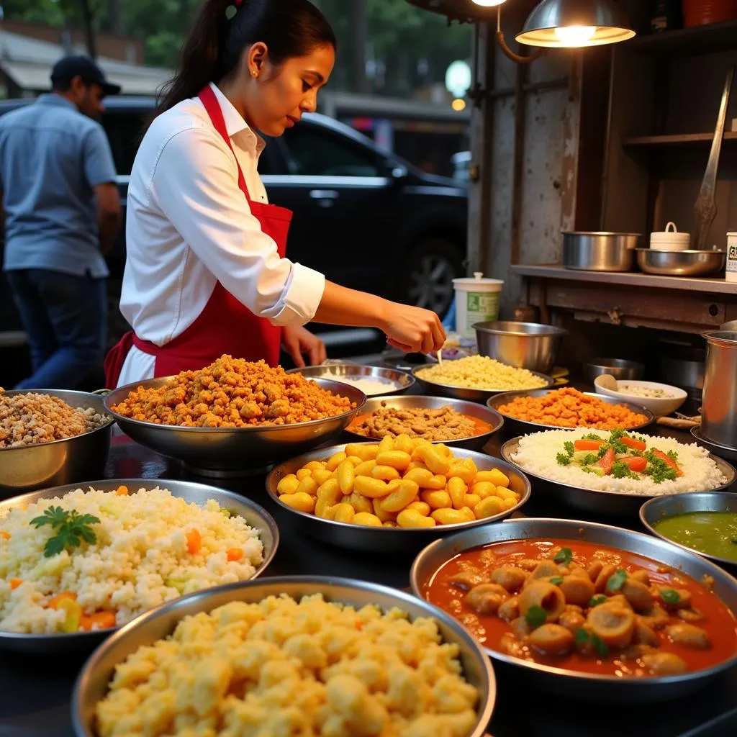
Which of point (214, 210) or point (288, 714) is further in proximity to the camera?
point (214, 210)

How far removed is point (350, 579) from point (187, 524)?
0.38 m

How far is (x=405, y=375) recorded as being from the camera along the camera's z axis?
2.87m

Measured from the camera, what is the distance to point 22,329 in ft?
18.9

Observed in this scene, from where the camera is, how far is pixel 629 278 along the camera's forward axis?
301cm

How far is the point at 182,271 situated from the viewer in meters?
2.30

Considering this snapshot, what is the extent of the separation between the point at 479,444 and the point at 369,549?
0.71m

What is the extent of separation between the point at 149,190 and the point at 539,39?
1568 millimetres

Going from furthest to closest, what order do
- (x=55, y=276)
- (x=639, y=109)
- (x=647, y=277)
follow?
1. (x=55, y=276)
2. (x=639, y=109)
3. (x=647, y=277)

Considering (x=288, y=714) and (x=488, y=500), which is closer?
(x=288, y=714)

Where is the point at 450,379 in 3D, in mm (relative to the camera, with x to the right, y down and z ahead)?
(315, 43, 2799)

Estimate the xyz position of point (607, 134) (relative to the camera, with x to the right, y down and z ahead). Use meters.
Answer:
(1.21, -1.19, 3.71)

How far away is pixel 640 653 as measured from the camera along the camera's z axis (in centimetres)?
108

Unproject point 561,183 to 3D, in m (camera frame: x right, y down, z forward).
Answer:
(1.03, -0.99, 3.93)

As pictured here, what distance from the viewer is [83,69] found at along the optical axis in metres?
4.73

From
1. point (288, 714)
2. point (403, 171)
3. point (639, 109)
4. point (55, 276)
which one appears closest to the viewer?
point (288, 714)

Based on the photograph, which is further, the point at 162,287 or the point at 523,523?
the point at 162,287

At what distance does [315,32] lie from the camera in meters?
2.19

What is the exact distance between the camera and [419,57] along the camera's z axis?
2212cm

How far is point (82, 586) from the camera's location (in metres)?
1.16

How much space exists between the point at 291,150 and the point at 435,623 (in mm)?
6323

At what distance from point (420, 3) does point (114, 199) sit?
229cm

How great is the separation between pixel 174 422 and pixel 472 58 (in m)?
3.41
